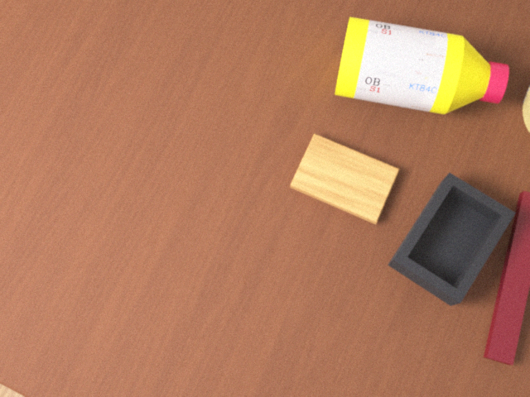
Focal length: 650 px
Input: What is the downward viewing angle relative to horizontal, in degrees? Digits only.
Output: 76
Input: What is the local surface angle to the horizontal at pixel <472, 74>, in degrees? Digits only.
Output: 38
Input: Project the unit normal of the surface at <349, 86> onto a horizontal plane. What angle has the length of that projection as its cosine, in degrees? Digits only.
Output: 19
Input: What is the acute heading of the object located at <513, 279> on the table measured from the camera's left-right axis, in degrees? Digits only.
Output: 73
